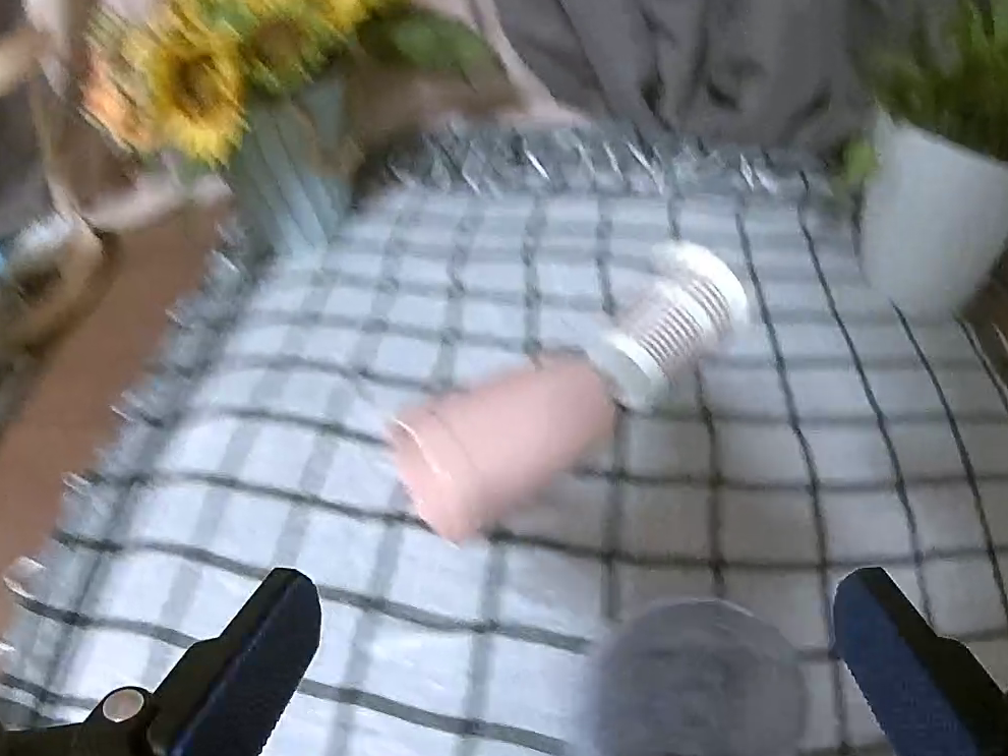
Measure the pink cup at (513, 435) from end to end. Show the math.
True span ≈ 12.0 cm
Endpoints: (408, 488), (607, 389)
Apparent span = √((607 − 408)² + (488 − 389)²) = 222 px
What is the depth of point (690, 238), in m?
0.531
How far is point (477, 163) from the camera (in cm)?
58.7
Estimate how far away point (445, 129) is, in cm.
58.4
